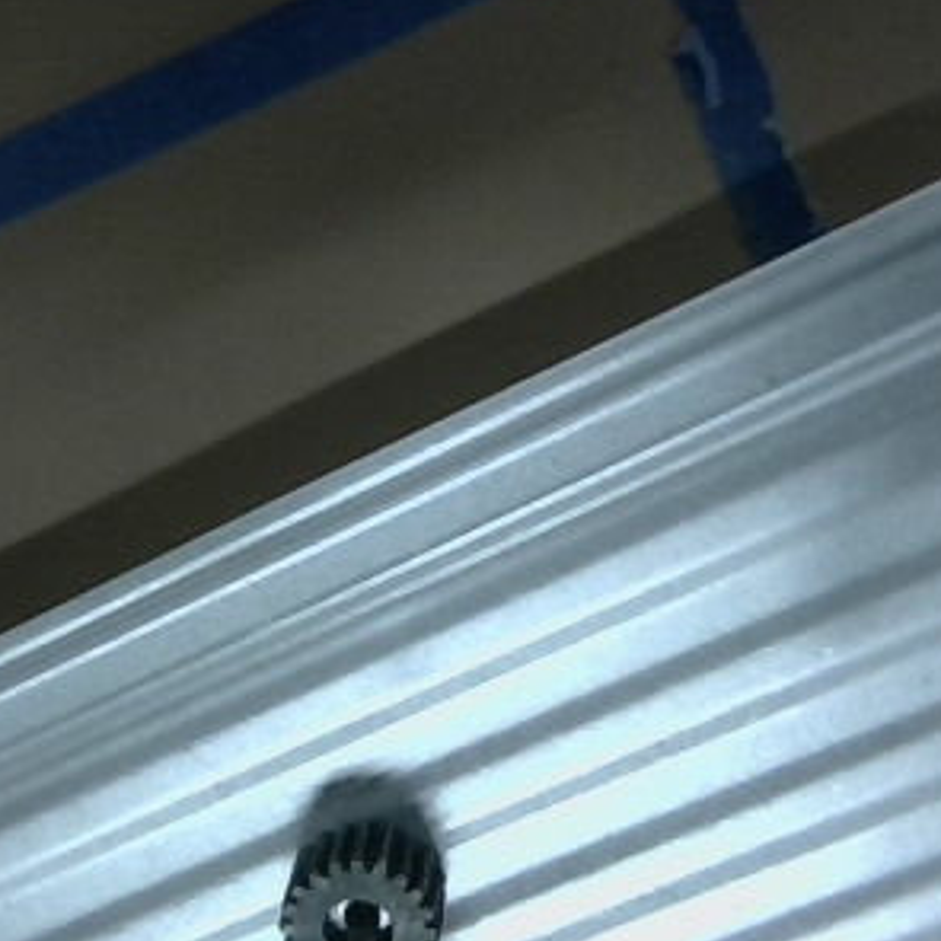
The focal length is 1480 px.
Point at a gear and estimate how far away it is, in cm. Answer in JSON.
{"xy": [365, 907], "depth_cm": 19.9}
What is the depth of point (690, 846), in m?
0.201
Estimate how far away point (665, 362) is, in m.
0.186
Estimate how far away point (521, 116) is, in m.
0.183
